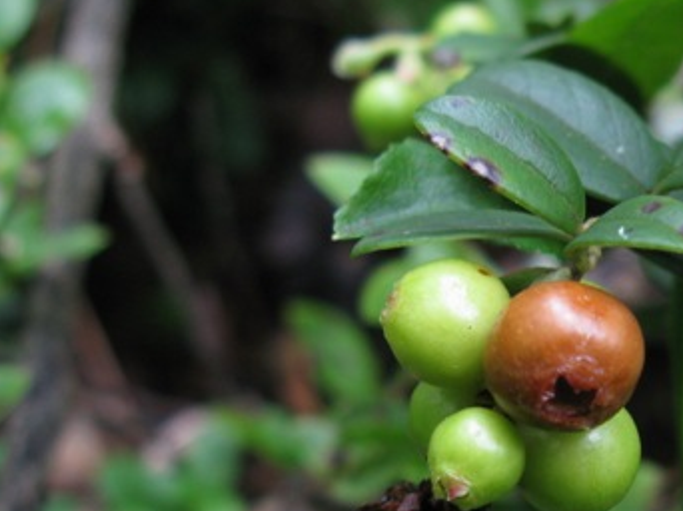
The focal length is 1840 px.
To pick up the berry cluster near (518, 388), how wide is it across? [meters] Around 0.015 metres, I'd say.
depth from camera for the berry cluster near (518, 388)
[meters] 0.085 metres or so.
how far the unripe berry near (564, 356) from the berry cluster near (518, 388)
[meters] The distance is about 0.003 metres.
